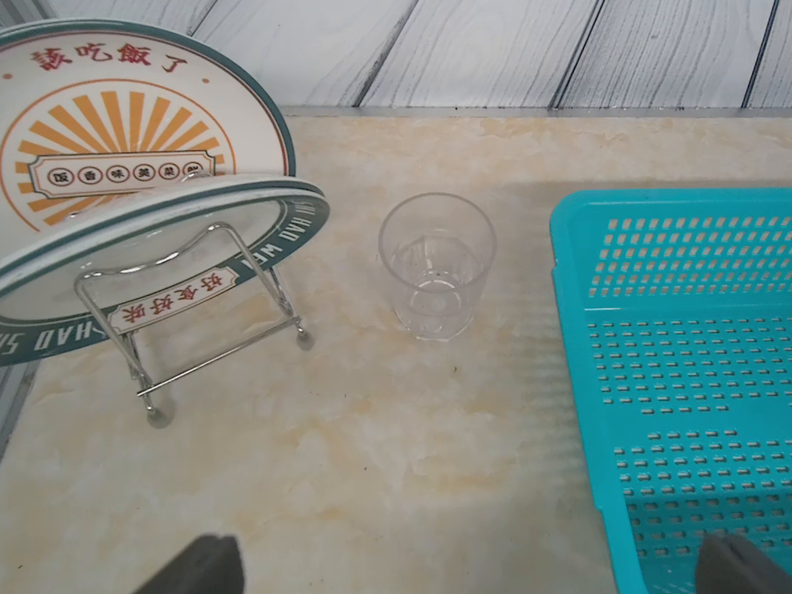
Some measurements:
Question: I need the distance from the fingertips to the green-rimmed plate at (x=65, y=114). Roughly is fine.
Answer: about 0.30 m

